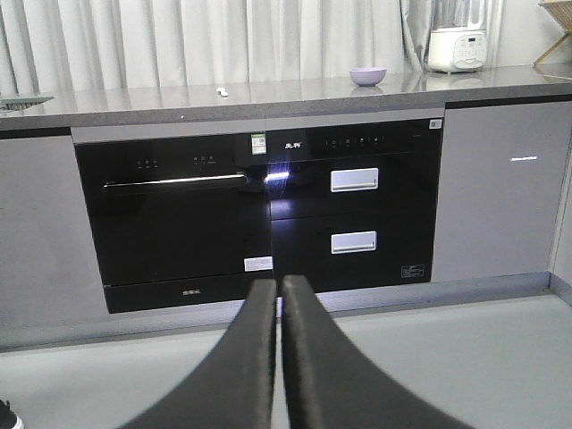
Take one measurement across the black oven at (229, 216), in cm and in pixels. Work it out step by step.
Real size ~ 115.6 cm
Endpoints: (91, 228), (436, 200)
Apparent size = sqrt((436 - 91)**2 + (228 - 200)**2) = 346 px
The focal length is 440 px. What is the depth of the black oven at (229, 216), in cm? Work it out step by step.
Distance from the camera = focal length * real size / apparent size = 440 * 115.6 / 346 = 147.0 cm
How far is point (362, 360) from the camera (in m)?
0.079
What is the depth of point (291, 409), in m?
0.100
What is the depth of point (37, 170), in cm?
133.8
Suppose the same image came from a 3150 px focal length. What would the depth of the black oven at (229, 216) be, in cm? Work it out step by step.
Distance from the camera = focal length * real size / apparent size = 3150 * 115.6 / 346 = 1052.4 cm
